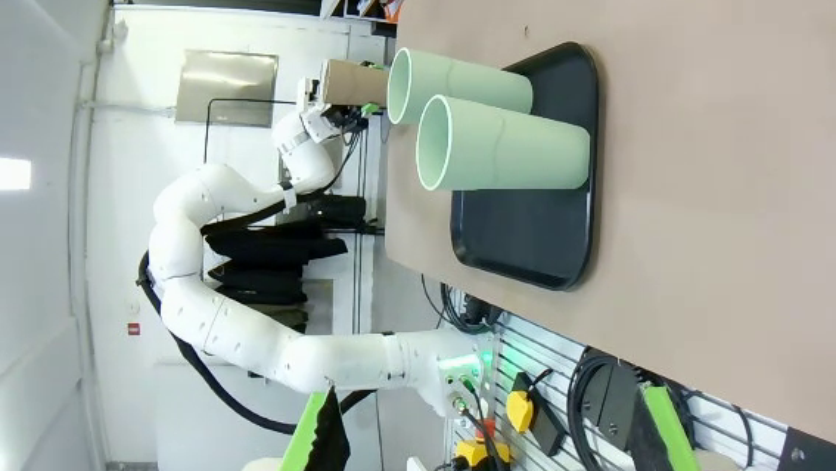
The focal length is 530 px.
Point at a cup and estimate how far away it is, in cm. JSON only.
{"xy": [420, 74], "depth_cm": 54.5}
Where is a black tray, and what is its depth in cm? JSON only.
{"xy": [522, 235], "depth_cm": 64.2}
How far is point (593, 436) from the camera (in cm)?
73.5
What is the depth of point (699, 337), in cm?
39.1
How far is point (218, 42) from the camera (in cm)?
370.4
